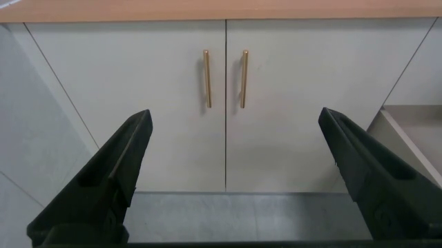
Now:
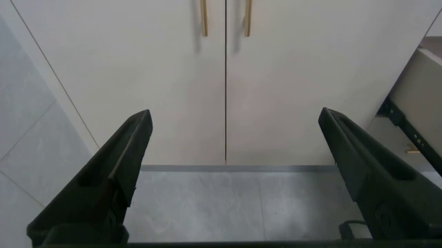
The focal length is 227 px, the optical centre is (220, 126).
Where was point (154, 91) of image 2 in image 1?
[166, 139]
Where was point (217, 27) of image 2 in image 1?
[219, 97]
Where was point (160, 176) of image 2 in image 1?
[168, 199]
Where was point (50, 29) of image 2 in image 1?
[84, 99]
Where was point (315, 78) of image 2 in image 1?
[299, 131]
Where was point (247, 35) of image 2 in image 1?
[243, 107]
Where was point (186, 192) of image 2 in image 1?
[190, 214]
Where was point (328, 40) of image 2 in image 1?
[308, 105]
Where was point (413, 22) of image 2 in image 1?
[375, 94]
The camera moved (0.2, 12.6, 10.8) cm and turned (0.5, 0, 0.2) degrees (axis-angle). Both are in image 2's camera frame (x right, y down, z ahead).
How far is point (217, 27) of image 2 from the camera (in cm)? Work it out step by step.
In image 1: (219, 97)
Lens distortion: small
Without the rotation = (219, 97) rotated by (-0.5, 0, -0.2) degrees = (219, 99)
Parallax in y = 99 - 27 = 72 px
Pixels from centre = 99 - 126 = -27 px
Depth = (focal length * move down - pixels from centre * move ahead) / parallax = (227 * 12.6 - (-27) * 10.8) / 72 = (2860.2 - (-291.6)) / 72 = 3151.8 / 72 = 43.8 cm
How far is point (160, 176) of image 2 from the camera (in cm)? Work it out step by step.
In image 1: (168, 199)
Lens distortion: small
Without the rotation = (168, 199) rotated by (-0.5, 0, -0.2) degrees = (168, 201)
Parallax in y = 201 - 176 = 25 px
Pixels from centre = 201 - 126 = 75 px
Depth = (focal length * move down - pixels from centre * move ahead) / parallax = (227 * 12.6 - 75 * 10.8) / 25 = (2860.2 - 810) / 25 = 2050.2 / 25 = 82.0 cm
